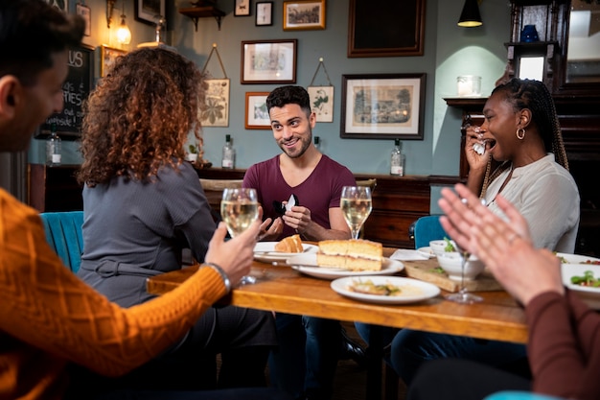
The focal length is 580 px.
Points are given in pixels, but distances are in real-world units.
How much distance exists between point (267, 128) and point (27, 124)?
4.77 m

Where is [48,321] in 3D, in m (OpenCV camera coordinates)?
(-0.41, 0.20, 0.93)

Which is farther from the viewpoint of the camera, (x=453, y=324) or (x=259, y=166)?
(x=259, y=166)

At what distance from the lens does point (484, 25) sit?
4641mm

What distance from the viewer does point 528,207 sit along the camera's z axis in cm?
202

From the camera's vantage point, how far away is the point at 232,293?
1.30 meters

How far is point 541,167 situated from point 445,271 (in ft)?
3.11

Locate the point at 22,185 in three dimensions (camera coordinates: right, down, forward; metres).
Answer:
(-2.16, -0.11, 4.48)

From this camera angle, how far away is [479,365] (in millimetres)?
1053

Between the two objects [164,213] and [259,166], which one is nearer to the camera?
[164,213]

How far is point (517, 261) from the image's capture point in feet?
3.36

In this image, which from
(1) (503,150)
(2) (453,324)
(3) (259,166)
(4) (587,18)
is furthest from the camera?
(4) (587,18)

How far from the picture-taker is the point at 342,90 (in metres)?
5.45

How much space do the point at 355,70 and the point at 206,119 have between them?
5.49ft

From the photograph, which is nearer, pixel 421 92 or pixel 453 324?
pixel 453 324

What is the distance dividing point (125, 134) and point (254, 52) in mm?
4313

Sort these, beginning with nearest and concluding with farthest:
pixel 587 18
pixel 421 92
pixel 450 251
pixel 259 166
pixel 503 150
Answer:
pixel 450 251 < pixel 503 150 < pixel 259 166 < pixel 587 18 < pixel 421 92

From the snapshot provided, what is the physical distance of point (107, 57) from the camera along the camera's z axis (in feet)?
17.3

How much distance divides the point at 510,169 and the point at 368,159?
3018mm

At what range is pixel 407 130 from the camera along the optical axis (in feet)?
17.3

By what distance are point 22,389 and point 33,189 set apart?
3.80 metres

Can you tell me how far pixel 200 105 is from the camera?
74.5 inches

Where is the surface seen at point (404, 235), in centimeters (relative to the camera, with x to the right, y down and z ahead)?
(89, 30, 486)
